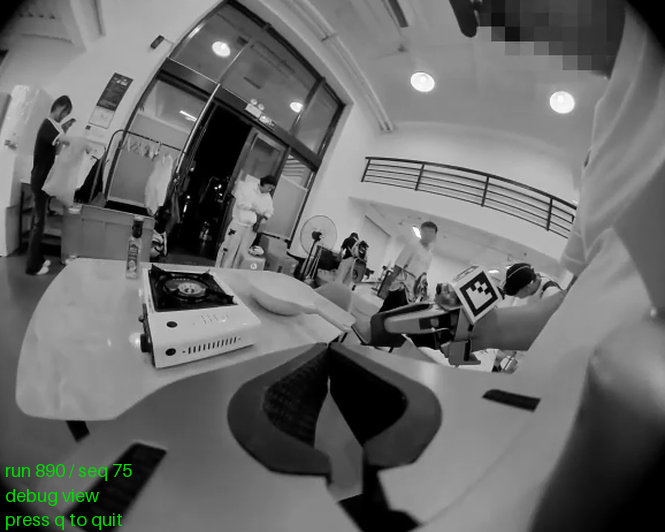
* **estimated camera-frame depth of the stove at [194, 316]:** 0.32 m
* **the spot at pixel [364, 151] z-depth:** 4.21 m
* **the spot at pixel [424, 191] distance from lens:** 3.57 m
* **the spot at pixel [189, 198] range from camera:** 2.16 m
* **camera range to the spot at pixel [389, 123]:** 3.81 m
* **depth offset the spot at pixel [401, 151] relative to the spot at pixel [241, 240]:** 1.72 m
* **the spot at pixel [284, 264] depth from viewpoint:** 2.97 m
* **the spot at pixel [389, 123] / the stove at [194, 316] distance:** 5.63 m
